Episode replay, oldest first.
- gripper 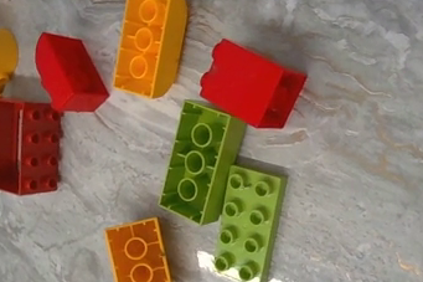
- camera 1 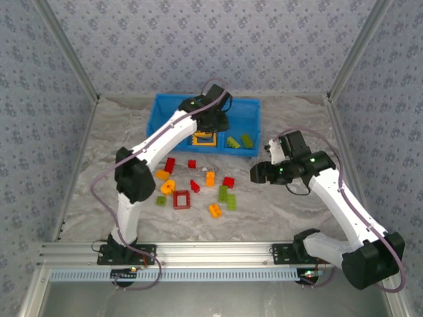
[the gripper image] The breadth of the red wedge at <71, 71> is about four centimetres.
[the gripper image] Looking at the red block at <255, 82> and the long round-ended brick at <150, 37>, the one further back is the long round-ended brick.
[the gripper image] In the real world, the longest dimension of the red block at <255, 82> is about five centimetres.
